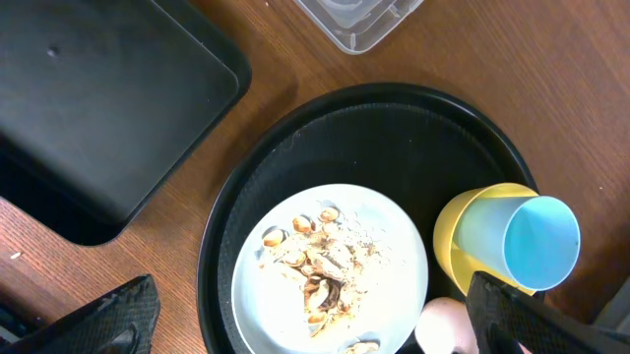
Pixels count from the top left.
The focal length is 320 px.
* **claw tip to the black tray @ (392,138) distance:** 24.6cm.
* **wrist-cam fingertip alignment to the white plate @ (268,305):** Left 4.4cm, down 16.5cm.
* **the white plate depth:** 29.6cm.
